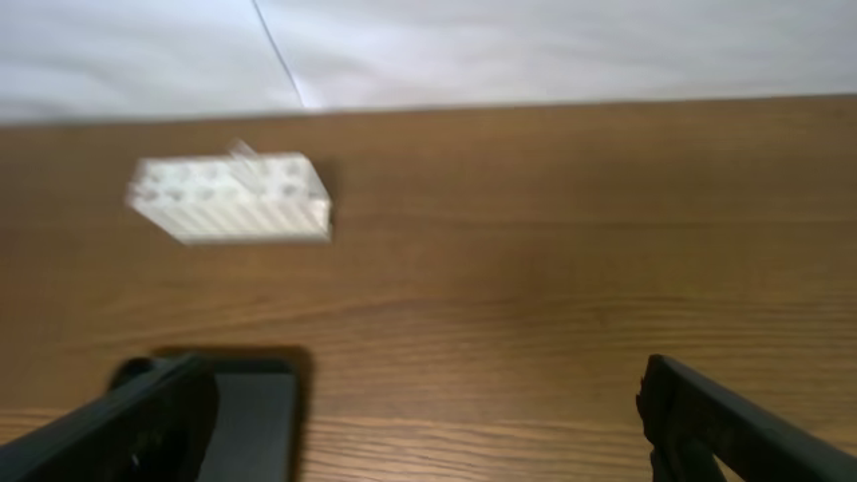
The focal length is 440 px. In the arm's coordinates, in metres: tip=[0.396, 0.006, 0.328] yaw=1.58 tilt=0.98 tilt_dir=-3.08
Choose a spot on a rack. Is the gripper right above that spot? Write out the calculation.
Rack: at (230, 198)
Where the gripper would land: (454, 453)
Gap right in the picture ≈ -0.218 m
Gap up in the picture ≈ 0.220 m
Picture right, in the arm's axes = (cos(yaw), sin(yaw)) = (cos(1.58), sin(1.58)) = (-0.009, 1.000)
Picture up, in the arm's axes = (-sin(yaw), cos(yaw)) = (-1.000, -0.009)
Move = gap right × picture right + gap up × picture up = -0.218 × (-0.009, 1.000) + 0.220 × (-1.000, -0.009) = (-0.218, -0.220) m
Goal = tip + move = (0.396, 0.006) + (-0.218, -0.220) = (0.178, -0.214) m
Length of the move = √((-0.218)² + (-0.220)²) = 0.310 m
Lined up (within 0.02 m)? 0.310 ≥ 0.02, so no
